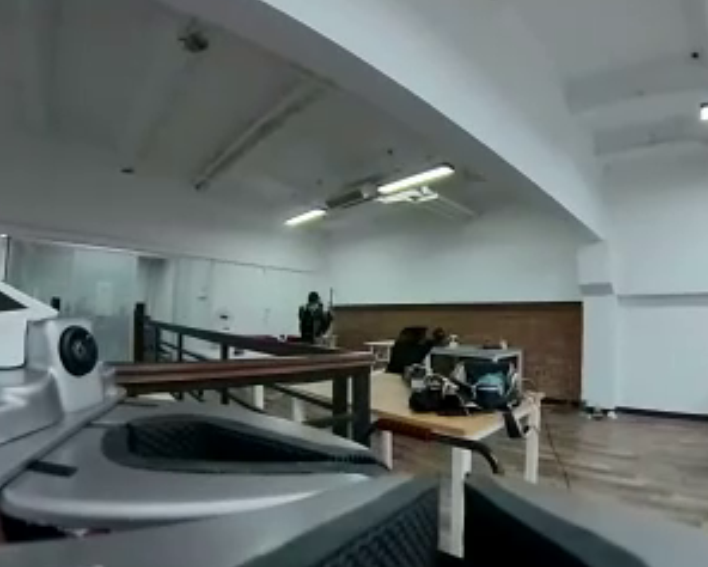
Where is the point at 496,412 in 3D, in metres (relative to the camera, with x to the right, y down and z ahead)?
(0.586, 0.551, 1.377)

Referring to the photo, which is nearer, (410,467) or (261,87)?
(410,467)

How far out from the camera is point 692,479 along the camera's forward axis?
5.392ft

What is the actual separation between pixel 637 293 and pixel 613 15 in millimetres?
3080

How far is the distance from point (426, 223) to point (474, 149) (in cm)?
421.7

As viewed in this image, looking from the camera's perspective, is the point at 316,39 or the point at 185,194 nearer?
the point at 316,39

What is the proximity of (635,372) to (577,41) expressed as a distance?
147.63 inches

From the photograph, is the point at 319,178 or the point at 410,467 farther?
the point at 319,178

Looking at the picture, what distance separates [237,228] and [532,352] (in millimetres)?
5671

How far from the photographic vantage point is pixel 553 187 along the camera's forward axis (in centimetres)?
258.7

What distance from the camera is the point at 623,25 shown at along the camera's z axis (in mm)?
2047

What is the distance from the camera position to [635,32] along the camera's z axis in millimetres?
2058

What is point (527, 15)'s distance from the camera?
7.463ft

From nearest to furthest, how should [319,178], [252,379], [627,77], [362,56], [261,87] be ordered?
1. [252,379]
2. [362,56]
3. [627,77]
4. [261,87]
5. [319,178]

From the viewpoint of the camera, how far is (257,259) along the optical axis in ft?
22.724

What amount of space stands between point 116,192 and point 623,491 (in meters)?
7.933

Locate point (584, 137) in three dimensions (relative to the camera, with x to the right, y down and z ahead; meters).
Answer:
(2.520, -1.704, 3.356)

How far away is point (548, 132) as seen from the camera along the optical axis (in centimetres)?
260.3

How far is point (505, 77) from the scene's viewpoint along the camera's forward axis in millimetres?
2130

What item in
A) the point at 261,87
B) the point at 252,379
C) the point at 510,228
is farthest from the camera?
the point at 510,228

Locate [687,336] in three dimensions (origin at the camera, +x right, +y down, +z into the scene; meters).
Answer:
(3.779, 0.591, 2.988)

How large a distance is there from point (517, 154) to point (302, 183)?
4.757 meters

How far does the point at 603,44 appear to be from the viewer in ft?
7.587
